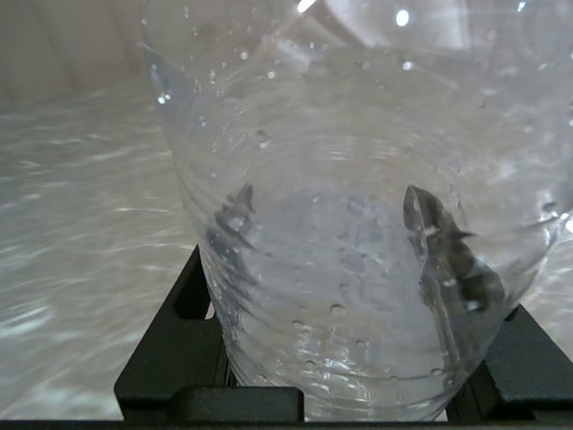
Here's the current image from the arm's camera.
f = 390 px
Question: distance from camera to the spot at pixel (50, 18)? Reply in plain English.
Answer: It's 17.4 inches away.

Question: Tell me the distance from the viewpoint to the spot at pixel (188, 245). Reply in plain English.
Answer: Roughly 10.5 inches.

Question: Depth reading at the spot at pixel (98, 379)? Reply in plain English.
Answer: Approximately 7.6 inches.

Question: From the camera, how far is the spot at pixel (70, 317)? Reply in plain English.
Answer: Maybe 8.9 inches.

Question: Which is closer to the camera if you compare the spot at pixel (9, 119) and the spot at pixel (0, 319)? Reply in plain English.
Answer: The spot at pixel (0, 319), by the look of it.

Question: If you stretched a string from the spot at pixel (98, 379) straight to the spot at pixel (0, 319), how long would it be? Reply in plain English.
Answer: Close to 3.5 inches.

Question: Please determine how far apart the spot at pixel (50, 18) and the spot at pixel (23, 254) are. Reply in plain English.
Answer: 12.0 inches

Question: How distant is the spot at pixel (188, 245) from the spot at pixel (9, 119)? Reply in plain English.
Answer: Around 14.4 inches.

